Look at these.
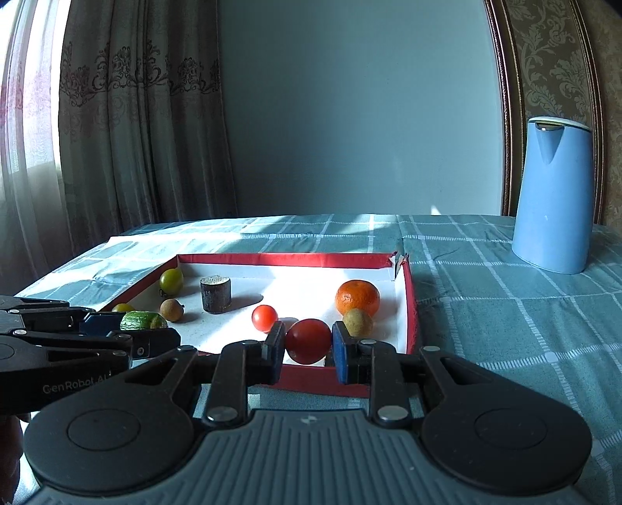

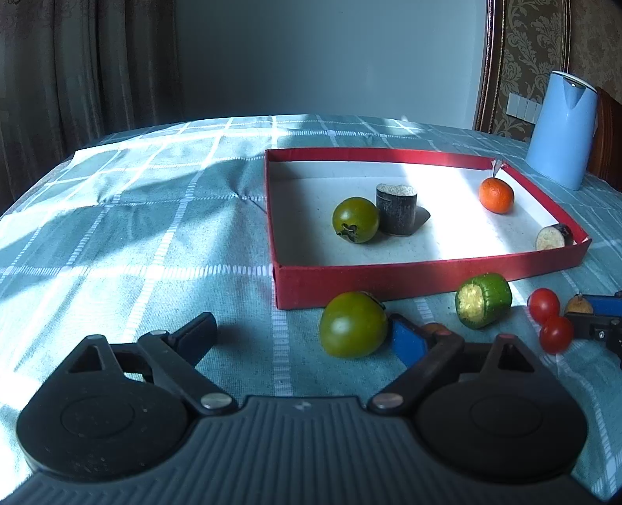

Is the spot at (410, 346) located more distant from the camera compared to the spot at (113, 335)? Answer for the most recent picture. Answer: No
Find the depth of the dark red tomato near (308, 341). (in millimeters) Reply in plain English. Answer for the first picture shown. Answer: The dark red tomato near (308, 341) lies at roughly 131 mm from the camera.
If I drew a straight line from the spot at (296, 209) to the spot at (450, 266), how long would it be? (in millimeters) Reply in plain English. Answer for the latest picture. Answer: The estimated distance from the spot at (450, 266) to the spot at (296, 209) is 143 mm.
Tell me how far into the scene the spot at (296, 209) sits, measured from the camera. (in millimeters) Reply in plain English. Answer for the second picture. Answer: Measured from the camera, the spot at (296, 209) is 257 mm away.
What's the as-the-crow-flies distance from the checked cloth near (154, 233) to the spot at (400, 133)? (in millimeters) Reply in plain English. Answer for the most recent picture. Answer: A string stretched from the checked cloth near (154, 233) to the spot at (400, 133) would measure 464 mm.
